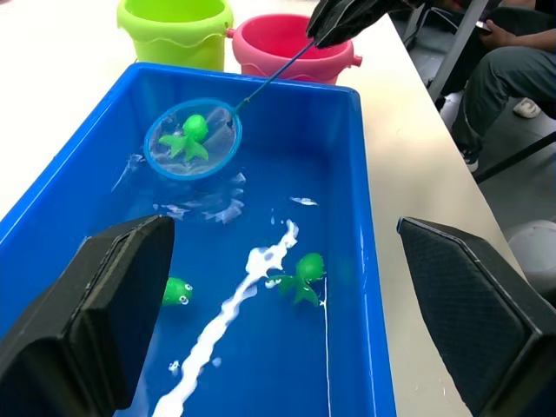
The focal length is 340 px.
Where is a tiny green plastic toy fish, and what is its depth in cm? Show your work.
Location: (188, 142)
Opposite edges: (171, 156), (207, 132)
Size in pixels = √((207 - 171)² + (156 - 132)²) = 43 px
Actual size ≈ 3.2 cm
Depth = focal length × actual size / size in pixels = 340 × 3.2 / 43 = 25.3 cm
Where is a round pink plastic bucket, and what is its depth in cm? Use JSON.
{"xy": [267, 41], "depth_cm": 31.4}
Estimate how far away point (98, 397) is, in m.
0.06
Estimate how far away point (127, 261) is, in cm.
6.6
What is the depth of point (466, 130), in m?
1.04
